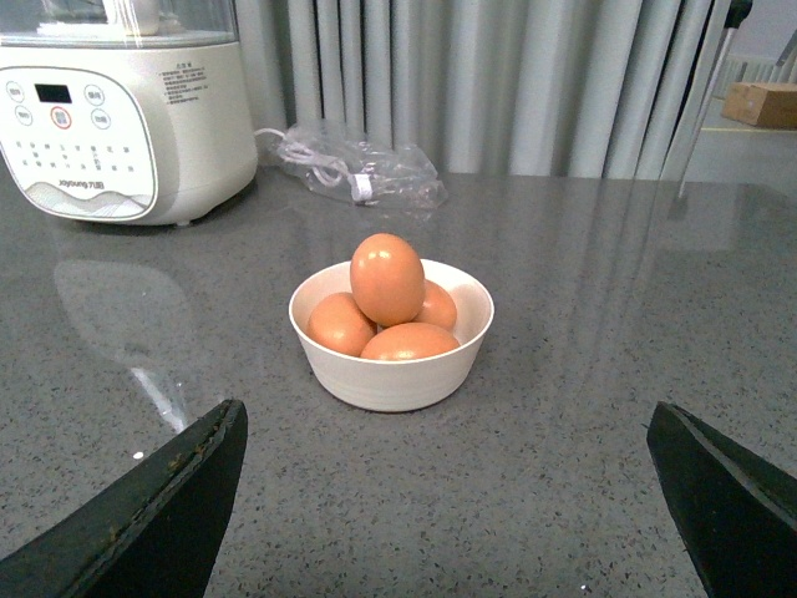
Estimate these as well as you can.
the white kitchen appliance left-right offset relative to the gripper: 24.3 cm to the left
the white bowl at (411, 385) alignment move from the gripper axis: 0.2 cm to the left and 9.6 cm down
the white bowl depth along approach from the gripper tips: 12.8 cm
